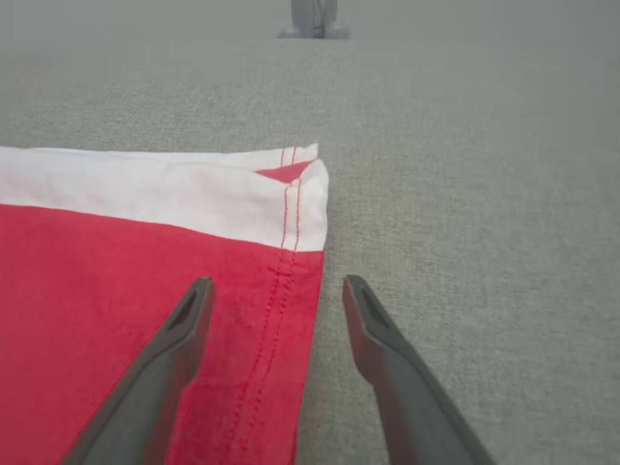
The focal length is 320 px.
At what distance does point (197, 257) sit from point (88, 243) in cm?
4.6

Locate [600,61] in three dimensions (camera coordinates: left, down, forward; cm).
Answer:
(-21.0, -12.4, 24.4)

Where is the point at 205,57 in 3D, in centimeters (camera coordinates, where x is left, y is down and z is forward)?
(8.4, -14.1, 24.8)

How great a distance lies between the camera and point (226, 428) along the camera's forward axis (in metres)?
0.093

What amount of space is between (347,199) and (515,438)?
10.8cm

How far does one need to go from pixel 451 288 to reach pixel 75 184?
0.167 meters

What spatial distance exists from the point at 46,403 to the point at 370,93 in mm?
226

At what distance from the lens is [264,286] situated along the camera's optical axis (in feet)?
0.385

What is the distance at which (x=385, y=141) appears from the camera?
0.604ft

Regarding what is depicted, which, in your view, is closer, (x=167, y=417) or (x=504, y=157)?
(x=167, y=417)

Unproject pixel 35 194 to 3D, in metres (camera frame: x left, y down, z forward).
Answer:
(0.127, -0.018, 0.132)

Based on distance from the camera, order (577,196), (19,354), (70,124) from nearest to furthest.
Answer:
(19,354)
(577,196)
(70,124)

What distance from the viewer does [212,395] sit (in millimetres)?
98

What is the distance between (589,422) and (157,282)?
155 mm

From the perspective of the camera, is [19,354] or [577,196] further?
[577,196]

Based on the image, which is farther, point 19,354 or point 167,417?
point 19,354

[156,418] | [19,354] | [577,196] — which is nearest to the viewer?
[156,418]

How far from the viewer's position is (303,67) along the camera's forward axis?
23.4 centimetres

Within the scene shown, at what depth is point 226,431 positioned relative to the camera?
0.093m

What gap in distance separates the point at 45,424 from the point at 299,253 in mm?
101

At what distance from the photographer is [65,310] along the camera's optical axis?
10.7 centimetres

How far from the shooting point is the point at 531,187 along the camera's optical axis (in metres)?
0.166

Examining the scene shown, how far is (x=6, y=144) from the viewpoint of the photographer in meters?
0.183
